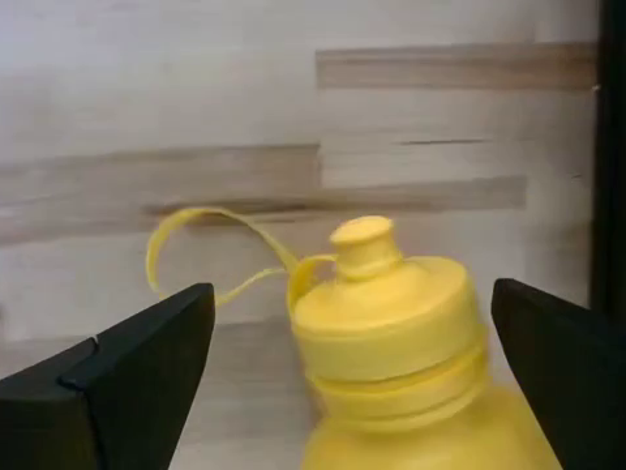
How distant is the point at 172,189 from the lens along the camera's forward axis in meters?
0.138

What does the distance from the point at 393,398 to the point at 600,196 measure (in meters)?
0.105

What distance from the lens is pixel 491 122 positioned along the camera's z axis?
14.1 cm

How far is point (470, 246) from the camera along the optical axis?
14.7 cm

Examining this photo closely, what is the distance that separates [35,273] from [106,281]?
2.2 cm

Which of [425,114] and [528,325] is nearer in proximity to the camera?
[528,325]

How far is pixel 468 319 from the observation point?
11.0 cm

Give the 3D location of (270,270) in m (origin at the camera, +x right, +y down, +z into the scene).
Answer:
(-0.014, 0.012, 0.144)

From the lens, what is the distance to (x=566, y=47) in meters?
0.138

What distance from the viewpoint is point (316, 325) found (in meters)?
0.111

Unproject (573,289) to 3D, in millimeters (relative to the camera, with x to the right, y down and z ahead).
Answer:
(96, 20, 153)

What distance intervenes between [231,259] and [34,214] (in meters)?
0.063

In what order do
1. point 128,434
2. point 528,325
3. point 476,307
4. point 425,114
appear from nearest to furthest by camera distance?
point 128,434 → point 528,325 → point 476,307 → point 425,114

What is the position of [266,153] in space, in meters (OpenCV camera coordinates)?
(-0.015, -0.026, 0.138)

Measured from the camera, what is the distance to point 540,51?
13.8cm

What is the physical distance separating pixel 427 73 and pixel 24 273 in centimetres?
14.6

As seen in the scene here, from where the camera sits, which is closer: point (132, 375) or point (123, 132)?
point (132, 375)

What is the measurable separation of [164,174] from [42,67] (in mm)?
47

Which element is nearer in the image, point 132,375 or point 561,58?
point 132,375

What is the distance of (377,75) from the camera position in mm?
135

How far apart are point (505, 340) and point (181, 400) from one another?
7.5 centimetres

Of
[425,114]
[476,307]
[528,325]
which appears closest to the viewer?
[528,325]

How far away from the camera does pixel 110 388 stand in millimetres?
64
